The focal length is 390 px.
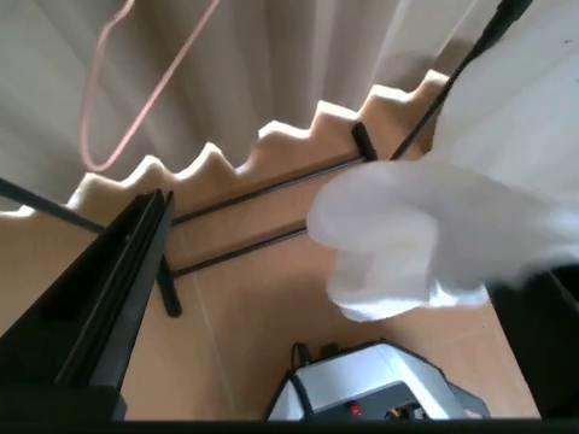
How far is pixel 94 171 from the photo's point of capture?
1248 mm

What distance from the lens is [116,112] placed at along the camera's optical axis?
96.1cm

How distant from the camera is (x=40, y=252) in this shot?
4.115ft

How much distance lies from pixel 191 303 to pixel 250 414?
1.200ft

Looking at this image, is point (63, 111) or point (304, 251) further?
point (304, 251)

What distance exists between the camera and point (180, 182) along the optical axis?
51.48 inches

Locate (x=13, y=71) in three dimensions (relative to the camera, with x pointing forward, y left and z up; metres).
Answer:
(0.694, 0.488, 0.258)

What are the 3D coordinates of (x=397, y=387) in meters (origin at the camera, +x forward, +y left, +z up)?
(0.931, -0.251, -0.399)

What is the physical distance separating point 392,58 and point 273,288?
0.791 metres

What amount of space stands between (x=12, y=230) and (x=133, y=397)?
663mm

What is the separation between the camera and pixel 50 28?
2.184ft

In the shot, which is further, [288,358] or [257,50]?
[288,358]

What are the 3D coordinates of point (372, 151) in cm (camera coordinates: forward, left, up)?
(130.4, -26.8, 21.7)

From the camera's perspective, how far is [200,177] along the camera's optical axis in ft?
4.307

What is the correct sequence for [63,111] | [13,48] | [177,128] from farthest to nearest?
1. [177,128]
2. [63,111]
3. [13,48]

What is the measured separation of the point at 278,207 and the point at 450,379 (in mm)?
734

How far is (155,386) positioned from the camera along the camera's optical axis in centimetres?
115.4

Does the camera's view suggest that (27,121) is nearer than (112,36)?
No

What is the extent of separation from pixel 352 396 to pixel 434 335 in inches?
16.28

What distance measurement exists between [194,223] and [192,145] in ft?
0.817

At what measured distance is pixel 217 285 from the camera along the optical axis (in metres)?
1.232

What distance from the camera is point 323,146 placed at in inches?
52.88

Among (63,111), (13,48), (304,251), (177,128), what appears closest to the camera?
(13,48)
